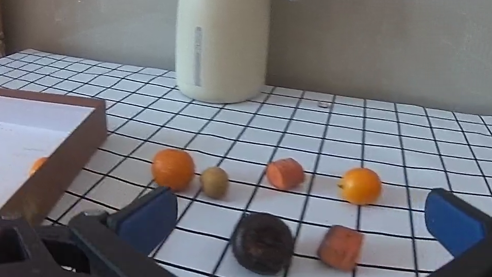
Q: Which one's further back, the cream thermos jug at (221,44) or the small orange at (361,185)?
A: My answer is the cream thermos jug.
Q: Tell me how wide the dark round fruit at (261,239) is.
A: Probably around 1.6 inches.
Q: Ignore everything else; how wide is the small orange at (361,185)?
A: Best guess: 1.4 inches.
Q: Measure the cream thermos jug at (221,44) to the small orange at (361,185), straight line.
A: 10.6 inches or so.
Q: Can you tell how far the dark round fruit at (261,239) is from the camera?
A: Roughly 9.5 inches.
